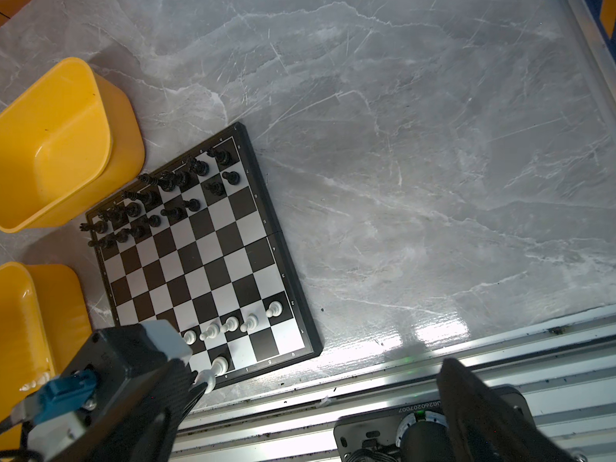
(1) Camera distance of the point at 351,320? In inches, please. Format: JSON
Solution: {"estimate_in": 12.0}
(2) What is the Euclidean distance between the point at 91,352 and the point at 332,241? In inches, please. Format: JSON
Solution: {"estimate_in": 9.0}
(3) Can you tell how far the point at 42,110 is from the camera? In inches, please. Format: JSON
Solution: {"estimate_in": 15.4}
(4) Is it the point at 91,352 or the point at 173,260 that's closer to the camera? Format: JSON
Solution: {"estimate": "point at 91,352"}
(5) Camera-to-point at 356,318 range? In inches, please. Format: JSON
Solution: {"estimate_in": 11.9}
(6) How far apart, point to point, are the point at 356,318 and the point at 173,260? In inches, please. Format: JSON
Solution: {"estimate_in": 9.8}
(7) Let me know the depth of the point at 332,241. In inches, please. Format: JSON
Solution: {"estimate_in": 12.3}
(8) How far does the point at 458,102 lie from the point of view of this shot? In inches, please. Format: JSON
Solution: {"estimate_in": 10.8}
